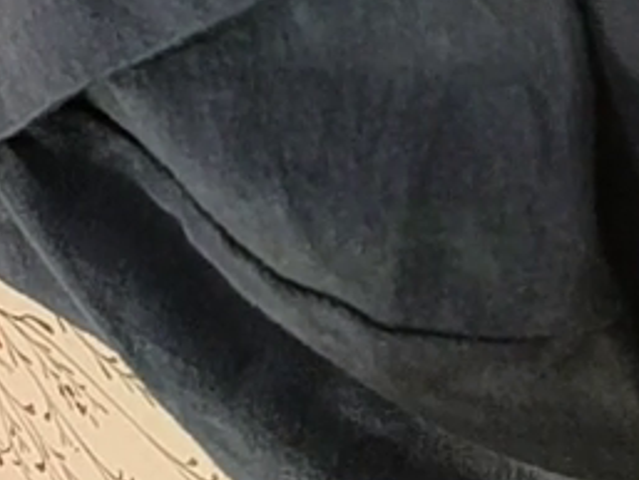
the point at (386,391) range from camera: 105 mm
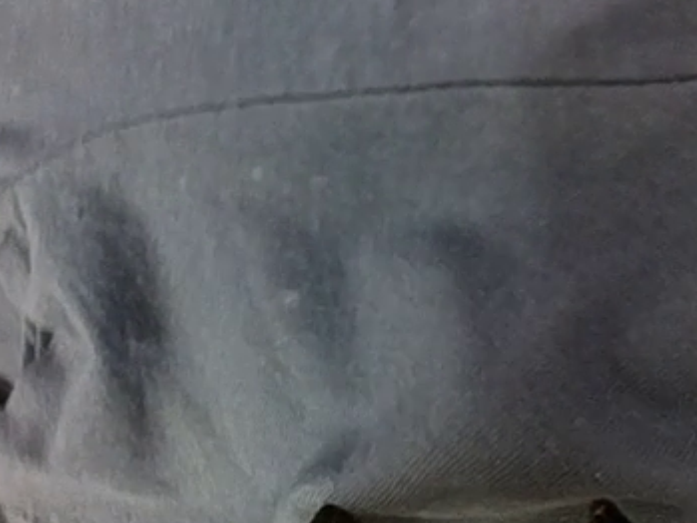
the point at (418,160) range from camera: 85 mm
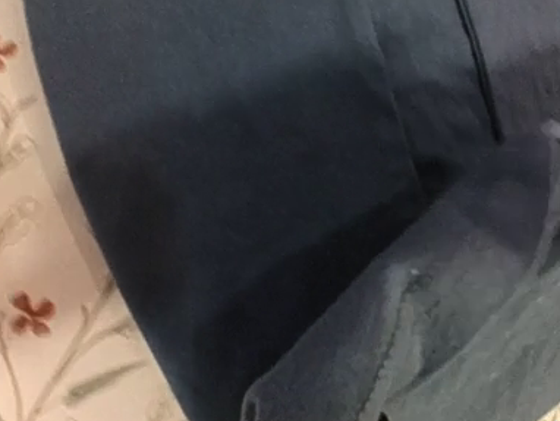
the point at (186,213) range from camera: 146 mm
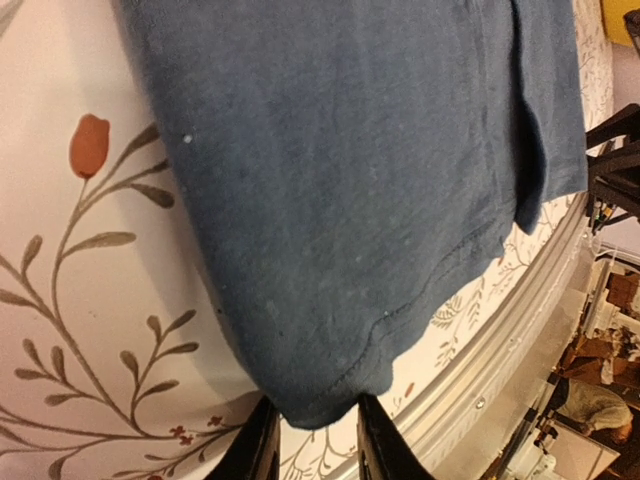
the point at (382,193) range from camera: 90 mm
